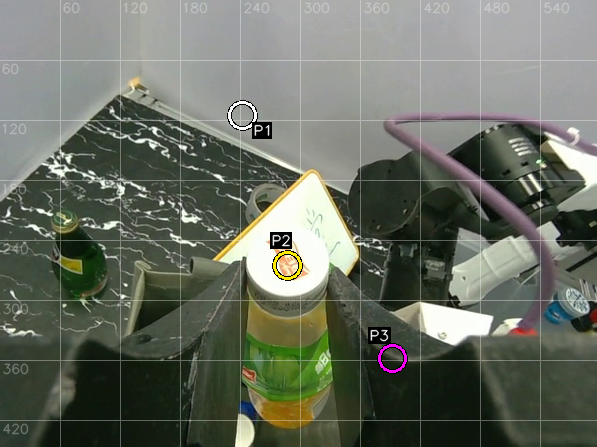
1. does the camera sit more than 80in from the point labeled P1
No
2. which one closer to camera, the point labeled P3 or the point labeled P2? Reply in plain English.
Closer: the point labeled P3
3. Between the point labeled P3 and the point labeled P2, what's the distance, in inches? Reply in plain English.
3in
